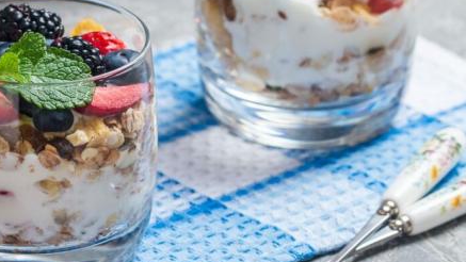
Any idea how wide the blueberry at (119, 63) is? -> 0.6 inches
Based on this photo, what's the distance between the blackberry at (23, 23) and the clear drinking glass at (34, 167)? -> 2.2 inches
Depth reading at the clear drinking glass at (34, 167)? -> 22.4 inches
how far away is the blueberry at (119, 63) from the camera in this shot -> 22.8 inches
